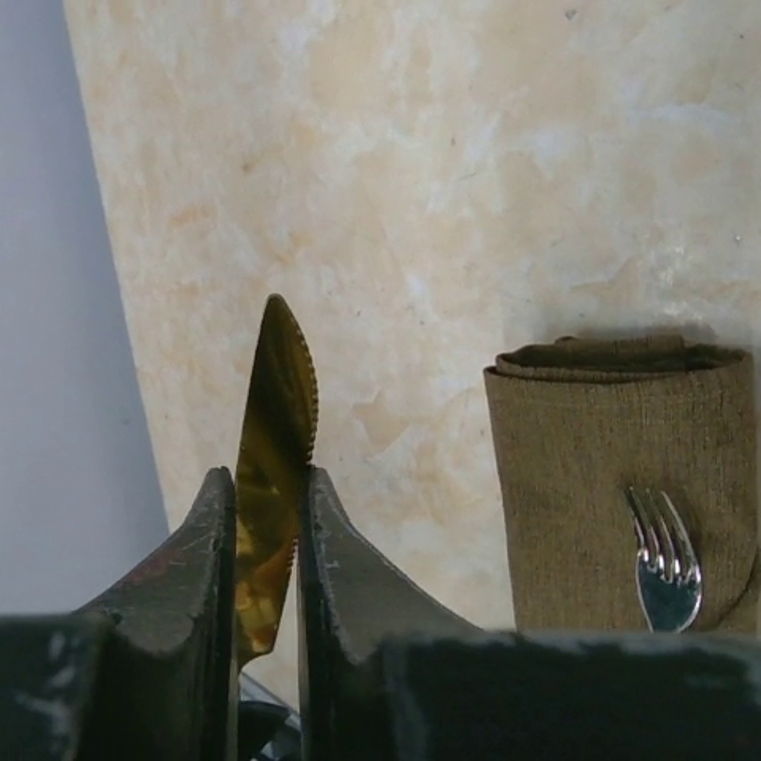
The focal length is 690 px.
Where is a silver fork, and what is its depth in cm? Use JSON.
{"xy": [669, 563], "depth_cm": 22.5}
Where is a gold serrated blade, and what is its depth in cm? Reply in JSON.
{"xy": [281, 395], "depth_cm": 14.0}
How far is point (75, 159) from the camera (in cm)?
63.1
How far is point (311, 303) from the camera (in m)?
0.384
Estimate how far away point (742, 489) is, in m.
0.206
